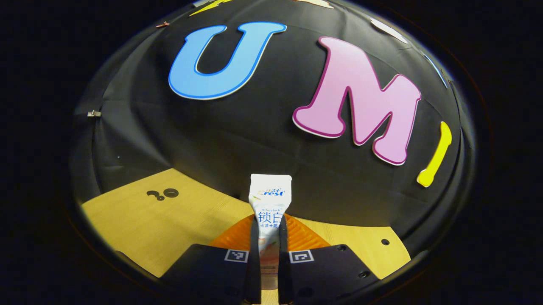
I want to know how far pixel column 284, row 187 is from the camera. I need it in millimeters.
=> 145mm
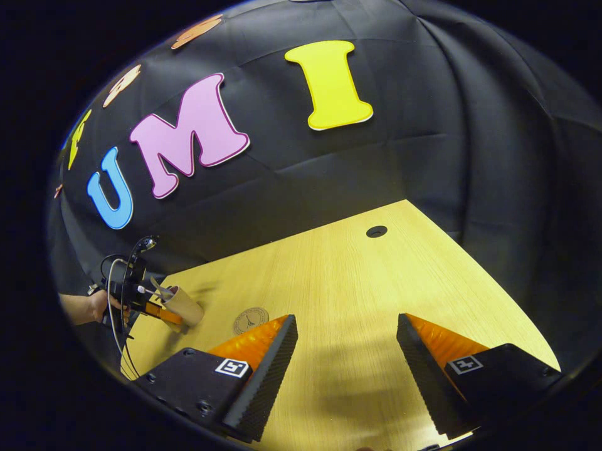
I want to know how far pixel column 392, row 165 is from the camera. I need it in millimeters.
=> 489mm
